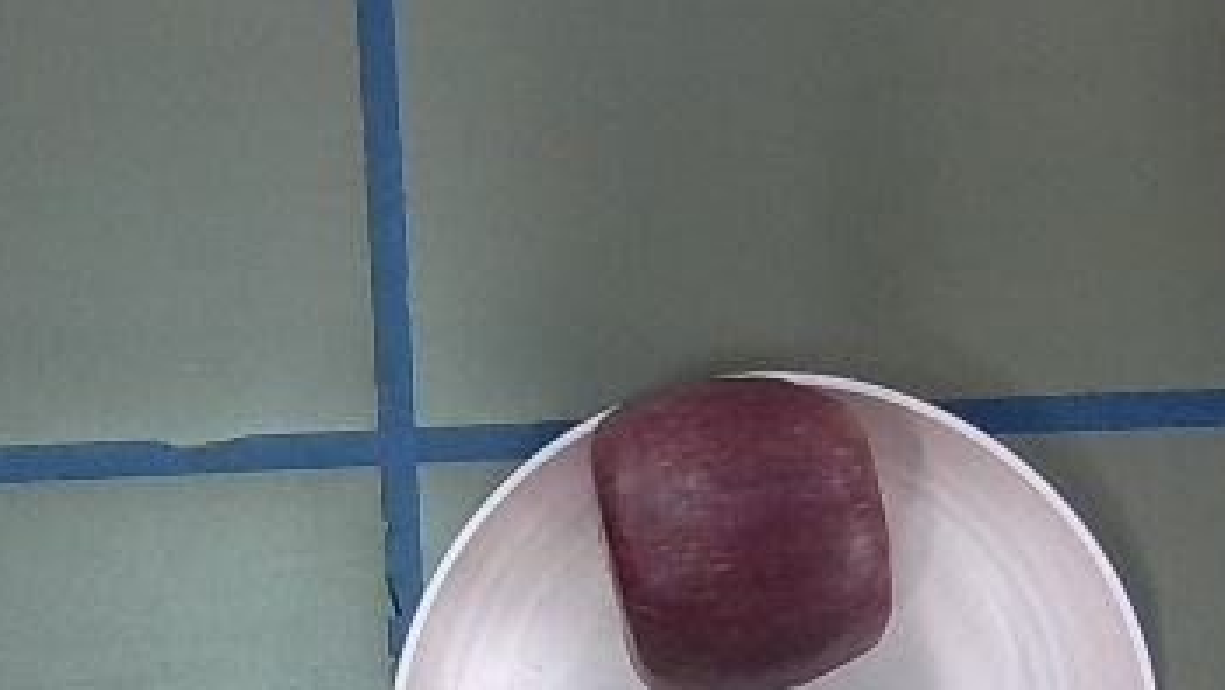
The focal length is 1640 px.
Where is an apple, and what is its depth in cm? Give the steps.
Position in the image: (743, 509)
Opposite edges: (715, 378), (777, 687)
Span in the image = sqrt((777 - 715)^2 + (687 - 378)^2) = 315 px
Real span: about 7.4 cm
Depth = focal length * real span / span in the image = 1640 * 7.4 / 315 = 38.5 cm
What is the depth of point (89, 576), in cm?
44.6
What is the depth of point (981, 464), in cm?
41.8
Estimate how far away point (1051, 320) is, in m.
0.439
